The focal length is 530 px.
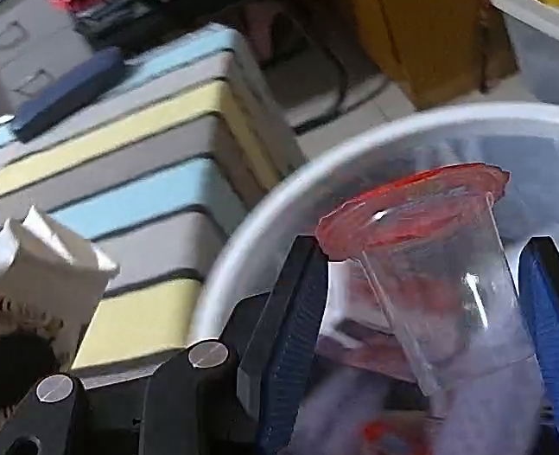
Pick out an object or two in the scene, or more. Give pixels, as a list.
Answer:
- clear cup (447, 282)

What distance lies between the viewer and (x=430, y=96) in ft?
3.421

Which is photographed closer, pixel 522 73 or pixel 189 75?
pixel 189 75

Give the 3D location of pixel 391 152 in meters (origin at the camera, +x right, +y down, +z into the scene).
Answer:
(0.061, -0.040, 0.282)

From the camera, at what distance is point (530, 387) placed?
194 mm

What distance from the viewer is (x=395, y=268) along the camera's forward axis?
0.376 ft

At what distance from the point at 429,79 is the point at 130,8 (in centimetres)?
61.9

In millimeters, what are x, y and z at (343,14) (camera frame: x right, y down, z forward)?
(132, -469, 1105)

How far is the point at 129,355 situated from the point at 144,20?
84.2cm

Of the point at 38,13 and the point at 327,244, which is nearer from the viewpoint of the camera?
the point at 327,244

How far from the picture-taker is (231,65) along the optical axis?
45.0 centimetres

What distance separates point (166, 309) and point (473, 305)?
0.195 meters

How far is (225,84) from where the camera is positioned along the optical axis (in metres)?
0.424

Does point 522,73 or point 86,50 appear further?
point 86,50

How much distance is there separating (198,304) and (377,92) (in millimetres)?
1017

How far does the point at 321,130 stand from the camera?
1182mm

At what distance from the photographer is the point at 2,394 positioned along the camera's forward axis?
4.66 inches

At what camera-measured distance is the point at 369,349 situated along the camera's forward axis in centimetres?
24.8
